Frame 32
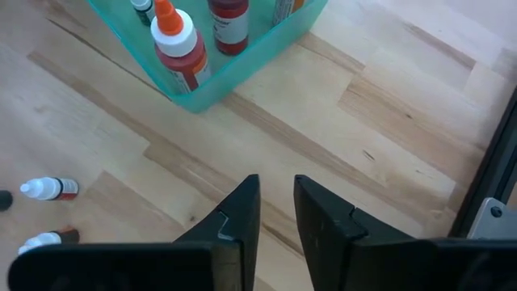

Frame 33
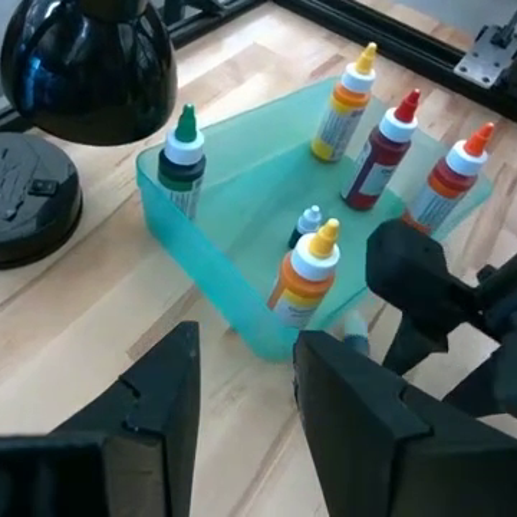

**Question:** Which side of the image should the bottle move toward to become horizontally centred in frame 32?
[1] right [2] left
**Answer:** 1

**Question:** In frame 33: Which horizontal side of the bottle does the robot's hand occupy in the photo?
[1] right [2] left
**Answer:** 2

